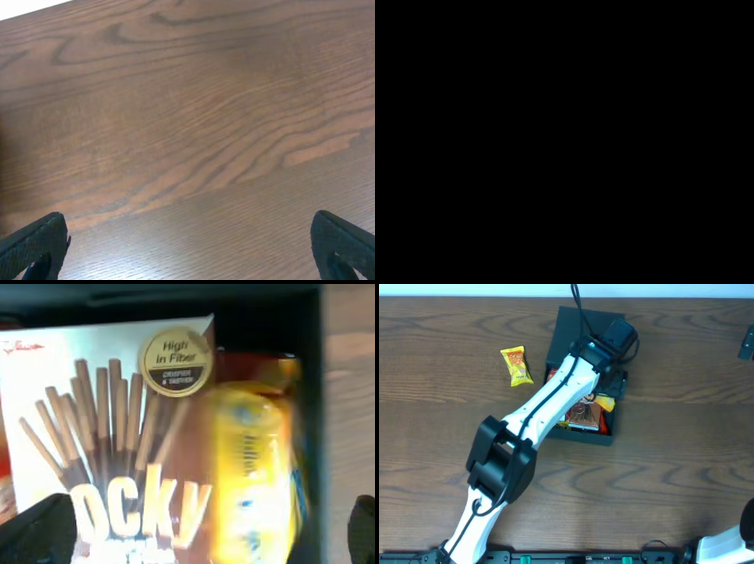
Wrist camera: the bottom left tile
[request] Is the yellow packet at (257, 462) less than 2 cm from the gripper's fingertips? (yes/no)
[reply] no
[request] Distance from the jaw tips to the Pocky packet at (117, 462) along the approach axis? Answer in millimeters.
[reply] 32 mm from the fingertips.
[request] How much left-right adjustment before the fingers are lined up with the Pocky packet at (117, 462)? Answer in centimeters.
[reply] Best guess: 3.1 cm to the left.
